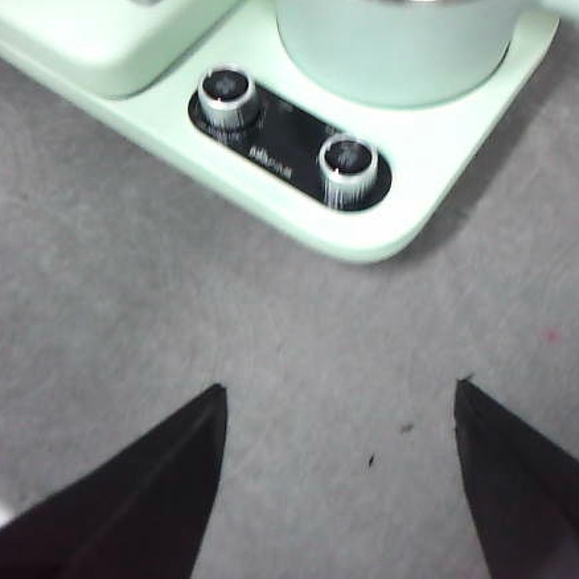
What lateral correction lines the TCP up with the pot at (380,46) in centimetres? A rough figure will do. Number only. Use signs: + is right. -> 2
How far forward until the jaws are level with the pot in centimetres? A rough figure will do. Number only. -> 24
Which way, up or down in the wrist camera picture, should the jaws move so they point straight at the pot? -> up
